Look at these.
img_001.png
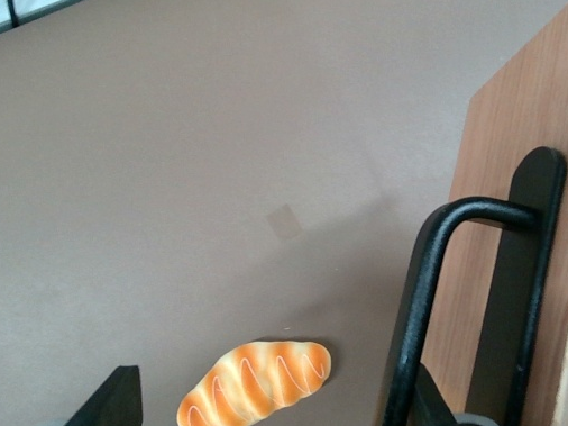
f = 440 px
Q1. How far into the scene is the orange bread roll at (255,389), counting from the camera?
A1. 13.6 inches

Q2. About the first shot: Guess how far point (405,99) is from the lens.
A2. 15.7 inches

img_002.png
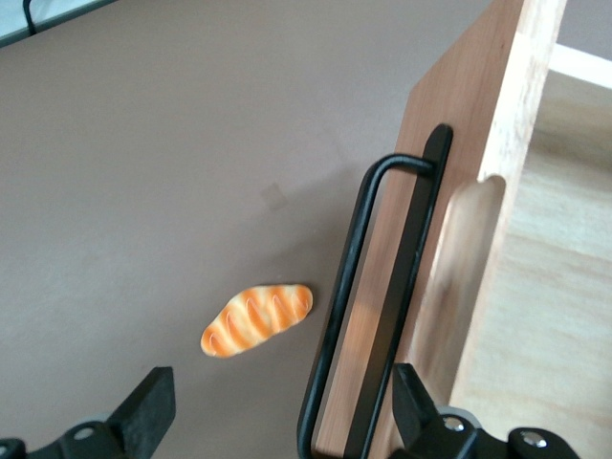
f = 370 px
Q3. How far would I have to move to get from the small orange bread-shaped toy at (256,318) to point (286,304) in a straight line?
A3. 1.4 inches

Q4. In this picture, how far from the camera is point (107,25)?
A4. 16.4 inches

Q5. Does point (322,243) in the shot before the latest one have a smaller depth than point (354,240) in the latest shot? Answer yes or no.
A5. No

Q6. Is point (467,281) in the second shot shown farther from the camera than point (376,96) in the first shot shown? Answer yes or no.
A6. No

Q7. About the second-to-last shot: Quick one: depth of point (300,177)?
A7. 15.6 inches

